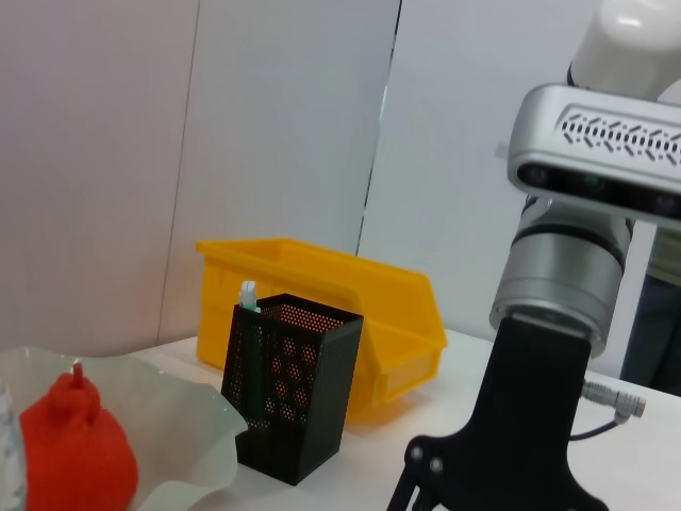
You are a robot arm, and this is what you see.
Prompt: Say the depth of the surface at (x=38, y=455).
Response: 341 mm.

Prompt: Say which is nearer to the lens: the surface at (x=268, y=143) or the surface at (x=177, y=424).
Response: The surface at (x=177, y=424).

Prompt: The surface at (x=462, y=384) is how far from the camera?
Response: 710 mm.

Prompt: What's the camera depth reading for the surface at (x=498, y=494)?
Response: 284 mm.

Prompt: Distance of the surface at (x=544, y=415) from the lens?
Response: 285 mm.

